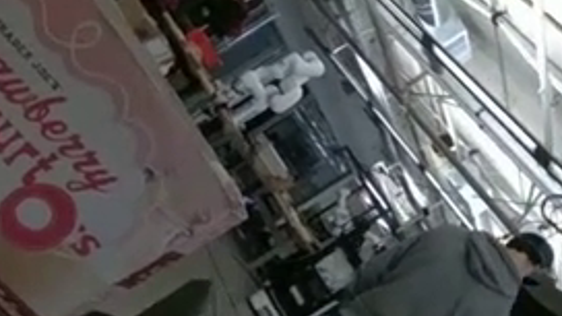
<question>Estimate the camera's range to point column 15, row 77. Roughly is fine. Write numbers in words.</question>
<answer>three hundred thirty millimetres</answer>
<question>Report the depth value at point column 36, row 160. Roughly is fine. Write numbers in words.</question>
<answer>three hundred forty-five millimetres</answer>
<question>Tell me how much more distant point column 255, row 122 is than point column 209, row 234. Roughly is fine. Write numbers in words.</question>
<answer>three thousand three hundred fifty-four millimetres</answer>
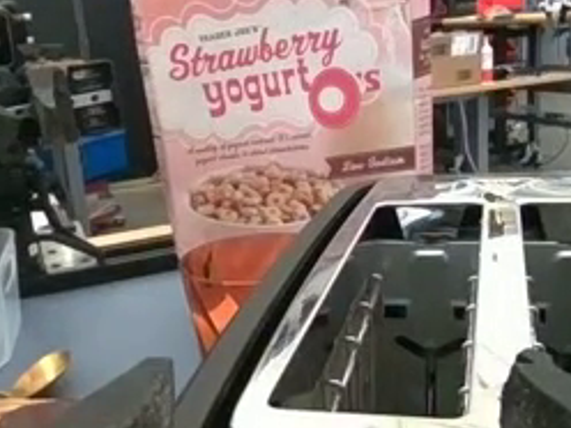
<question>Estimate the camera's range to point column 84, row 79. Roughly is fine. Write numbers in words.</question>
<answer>five hundred sixty-seven millimetres</answer>
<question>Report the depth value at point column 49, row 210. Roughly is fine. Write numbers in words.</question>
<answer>seven hundred eleven millimetres</answer>
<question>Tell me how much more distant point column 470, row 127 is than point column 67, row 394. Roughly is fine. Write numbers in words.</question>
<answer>three thousand eighty-three millimetres</answer>
